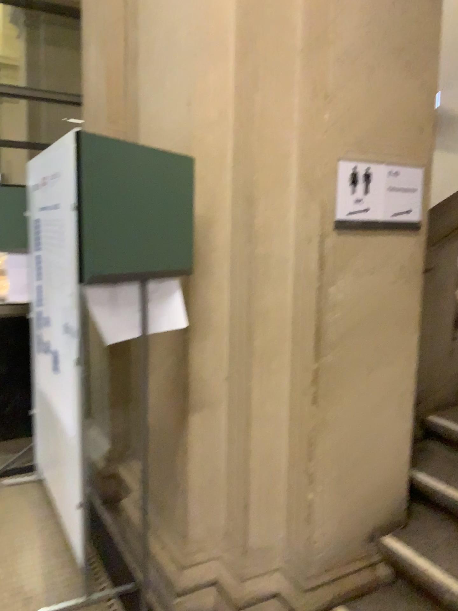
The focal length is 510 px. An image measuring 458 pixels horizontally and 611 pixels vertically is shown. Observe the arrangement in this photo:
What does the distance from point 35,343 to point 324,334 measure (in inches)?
71.4

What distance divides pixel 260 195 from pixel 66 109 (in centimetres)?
257

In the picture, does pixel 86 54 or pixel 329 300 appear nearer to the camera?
pixel 329 300

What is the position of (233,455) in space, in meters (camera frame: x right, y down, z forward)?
(0.02, 0.61, 2.05)

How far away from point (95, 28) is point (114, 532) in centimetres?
268

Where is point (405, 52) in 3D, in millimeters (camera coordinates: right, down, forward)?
(648, -927, 1889)

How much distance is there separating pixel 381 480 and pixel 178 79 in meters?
1.79

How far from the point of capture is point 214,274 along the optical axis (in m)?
2.00

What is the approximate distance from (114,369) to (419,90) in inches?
81.9

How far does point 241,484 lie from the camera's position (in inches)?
79.9

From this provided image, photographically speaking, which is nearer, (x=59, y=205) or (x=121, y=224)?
(x=121, y=224)

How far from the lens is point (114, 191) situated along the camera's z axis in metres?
1.46

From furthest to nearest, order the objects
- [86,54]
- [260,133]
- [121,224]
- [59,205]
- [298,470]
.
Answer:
[86,54] > [59,205] > [298,470] > [260,133] > [121,224]

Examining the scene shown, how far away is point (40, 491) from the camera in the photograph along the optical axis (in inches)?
121

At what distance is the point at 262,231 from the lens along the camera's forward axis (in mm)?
1875

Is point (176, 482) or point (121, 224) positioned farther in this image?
point (176, 482)

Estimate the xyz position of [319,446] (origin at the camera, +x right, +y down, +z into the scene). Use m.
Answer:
(0.34, 0.54, 1.94)

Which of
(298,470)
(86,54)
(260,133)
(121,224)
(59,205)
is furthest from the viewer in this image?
(86,54)

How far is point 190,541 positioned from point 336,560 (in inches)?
23.2

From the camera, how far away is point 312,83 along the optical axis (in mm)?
1791

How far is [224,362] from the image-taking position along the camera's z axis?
207cm

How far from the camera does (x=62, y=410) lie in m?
2.25

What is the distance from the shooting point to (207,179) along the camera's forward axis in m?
1.93
